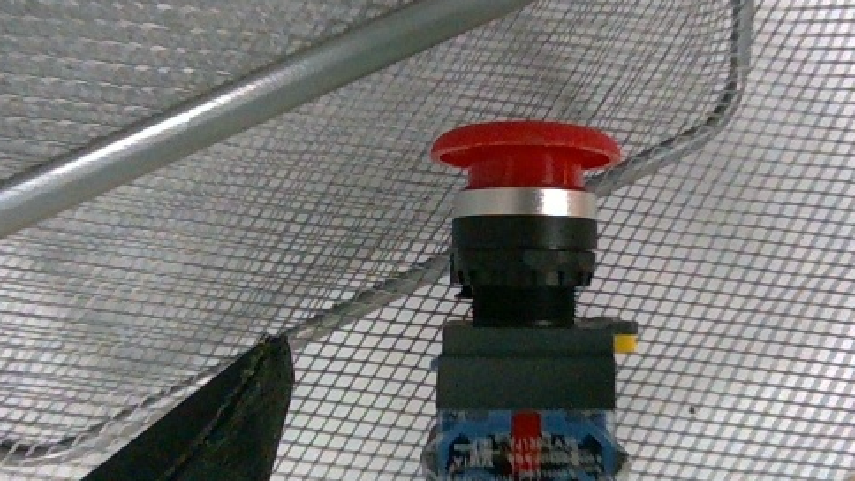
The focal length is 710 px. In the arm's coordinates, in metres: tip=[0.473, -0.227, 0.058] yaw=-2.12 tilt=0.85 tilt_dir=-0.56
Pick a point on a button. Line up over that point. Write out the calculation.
Button: at (520, 365)
Spot straight below the gripper: (550, 363)
Error right in the picture ≈ -0.005 m
Error up in the picture ≈ -0.001 m
Picture right, in the arm's axes = (cos(yaw), sin(yaw)) = (cos(-2.12), sin(-2.12)) = (-0.522, -0.853)
Picture up, in the arm's axes = (-sin(yaw), cos(yaw)) = (0.853, -0.522)
Move = error right × picture right + error up × picture up = -0.005 × (-0.522, -0.853) + (-0.001) × (0.853, -0.522) = (0.002, 0.005) m
Target = tip + move = (0.473, -0.227) + (0.002, 0.005) = (0.475, -0.222) m
Length of the move = √(0.002² + 0.005²) = 0.005 m
Lined up before the move (within 0.02 m)? 0.005 < 0.02, so yes
